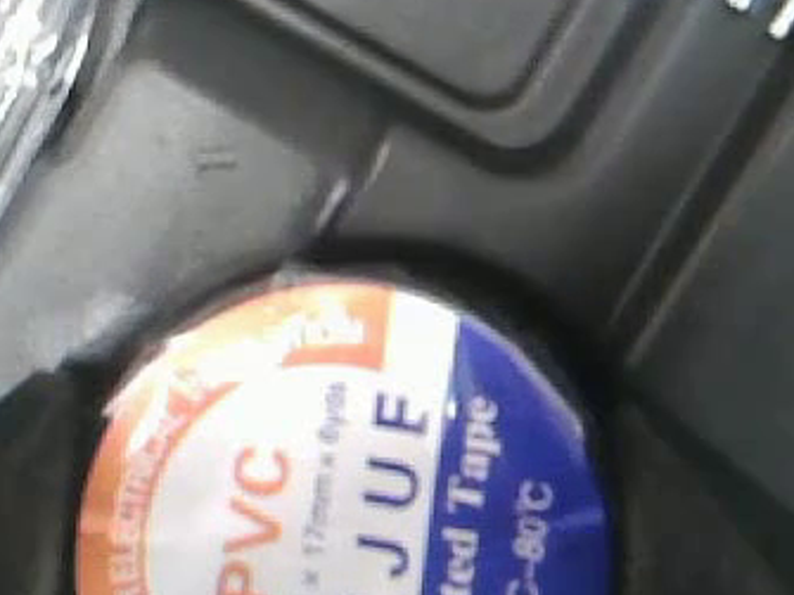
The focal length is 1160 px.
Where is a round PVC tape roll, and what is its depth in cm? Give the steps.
Location: (344, 527)
Opposite edges: (79, 539), (607, 539)
Apparent span = 607 − 79 = 528 px
Actual span ≈ 4.9 cm
Distance from the camera = focal length × actual span / apparent span = 1160 × 4.9 / 528 = 10.8 cm
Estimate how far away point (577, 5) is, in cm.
13.7
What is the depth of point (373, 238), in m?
0.133
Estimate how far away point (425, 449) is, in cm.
10.7
